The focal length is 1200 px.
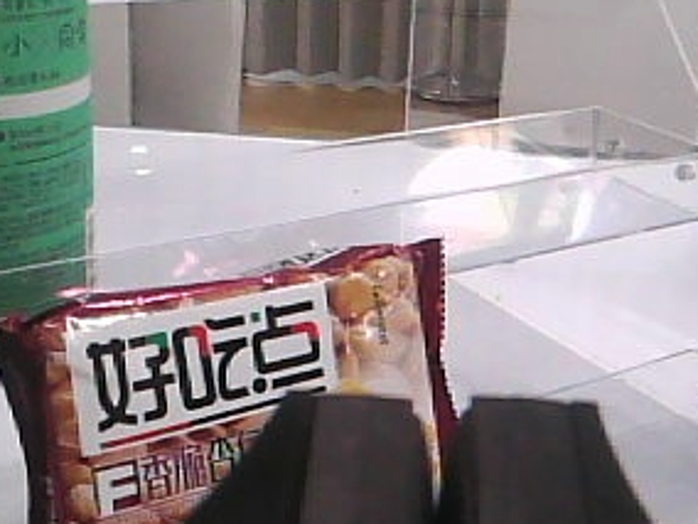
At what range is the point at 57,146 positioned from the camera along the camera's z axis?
0.361 meters

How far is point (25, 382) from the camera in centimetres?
33.3

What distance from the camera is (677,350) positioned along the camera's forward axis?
24.54 inches

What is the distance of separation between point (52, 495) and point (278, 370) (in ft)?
0.232

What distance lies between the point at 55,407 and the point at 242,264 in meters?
0.077

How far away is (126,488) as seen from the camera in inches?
13.39

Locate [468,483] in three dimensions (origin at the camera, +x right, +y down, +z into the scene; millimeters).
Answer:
(10, 18, 96)

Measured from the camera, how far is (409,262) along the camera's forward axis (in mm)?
390

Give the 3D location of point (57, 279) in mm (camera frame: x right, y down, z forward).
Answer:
(-85, 5, 364)

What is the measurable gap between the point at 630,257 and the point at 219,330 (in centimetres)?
44.4

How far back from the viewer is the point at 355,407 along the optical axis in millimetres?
111

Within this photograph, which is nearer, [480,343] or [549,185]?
[549,185]

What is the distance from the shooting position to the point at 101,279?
367 millimetres

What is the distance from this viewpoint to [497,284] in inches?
27.40

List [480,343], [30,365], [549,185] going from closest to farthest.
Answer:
[30,365]
[549,185]
[480,343]

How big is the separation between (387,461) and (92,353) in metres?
0.245

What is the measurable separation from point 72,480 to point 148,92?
1.483 metres

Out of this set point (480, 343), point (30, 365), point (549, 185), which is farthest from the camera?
point (480, 343)

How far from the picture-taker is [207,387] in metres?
0.351

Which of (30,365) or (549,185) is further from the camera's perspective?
(549,185)

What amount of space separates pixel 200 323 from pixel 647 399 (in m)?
0.292

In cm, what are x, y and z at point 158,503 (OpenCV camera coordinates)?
(-5.2, 6.7, 34.4)
